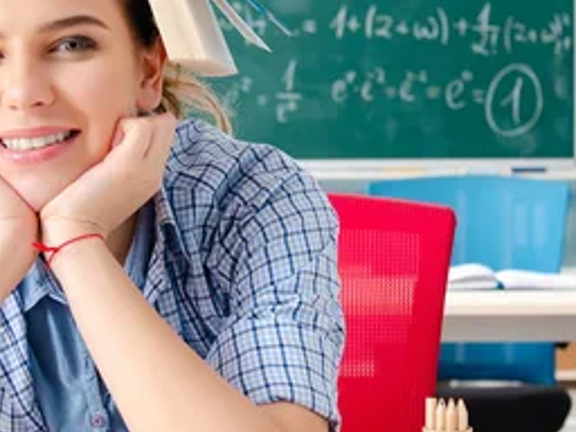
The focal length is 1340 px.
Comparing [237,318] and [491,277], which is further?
[491,277]

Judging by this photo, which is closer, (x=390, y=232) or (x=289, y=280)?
(x=289, y=280)

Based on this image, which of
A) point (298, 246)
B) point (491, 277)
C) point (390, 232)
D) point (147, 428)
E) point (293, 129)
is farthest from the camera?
point (293, 129)

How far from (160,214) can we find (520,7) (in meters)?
3.28

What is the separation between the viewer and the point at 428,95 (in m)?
4.43

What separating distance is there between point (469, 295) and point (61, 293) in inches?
59.5

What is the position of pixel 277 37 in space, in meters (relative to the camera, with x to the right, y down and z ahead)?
(-0.03, -0.59, 4.42)

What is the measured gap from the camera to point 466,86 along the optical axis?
14.6 feet

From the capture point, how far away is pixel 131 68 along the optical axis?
4.20 feet

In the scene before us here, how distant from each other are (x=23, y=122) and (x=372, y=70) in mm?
3309

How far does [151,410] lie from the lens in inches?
42.5

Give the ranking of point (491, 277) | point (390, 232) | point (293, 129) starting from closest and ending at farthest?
point (390, 232) → point (491, 277) → point (293, 129)

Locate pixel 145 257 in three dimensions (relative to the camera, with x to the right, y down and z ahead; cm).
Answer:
(-15, 4, 138)

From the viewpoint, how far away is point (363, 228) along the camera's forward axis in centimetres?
180

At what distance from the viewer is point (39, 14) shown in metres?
1.18

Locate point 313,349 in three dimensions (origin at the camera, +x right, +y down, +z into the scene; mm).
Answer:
(23, 120, 1203)

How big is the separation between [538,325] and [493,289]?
148mm

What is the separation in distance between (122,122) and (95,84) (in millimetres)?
61

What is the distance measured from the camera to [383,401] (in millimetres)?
1700

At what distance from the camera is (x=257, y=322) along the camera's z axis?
1.21m

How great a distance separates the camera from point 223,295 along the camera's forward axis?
1.37 m

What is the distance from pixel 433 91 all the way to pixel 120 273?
3361 millimetres

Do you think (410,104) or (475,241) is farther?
(410,104)
